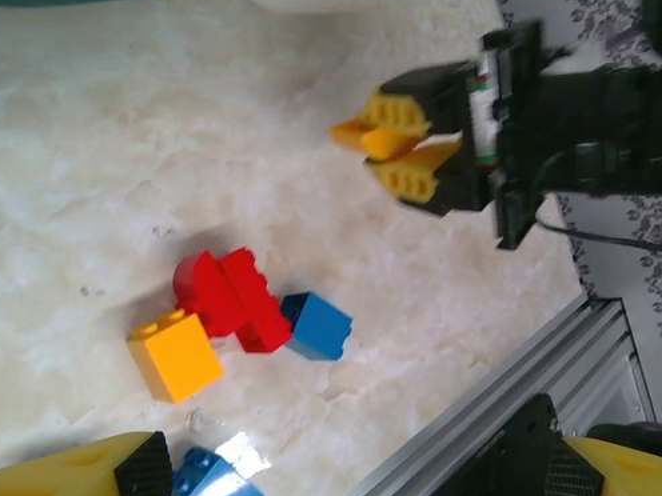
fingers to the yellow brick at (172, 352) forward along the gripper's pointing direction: 159 millimetres
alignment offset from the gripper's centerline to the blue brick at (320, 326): 25 millimetres to the left, 108 millimetres down
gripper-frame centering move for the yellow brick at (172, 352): 98 millimetres to the left, 88 millimetres down
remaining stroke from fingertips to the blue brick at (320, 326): 218 millimetres
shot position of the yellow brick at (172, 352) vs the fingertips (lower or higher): higher
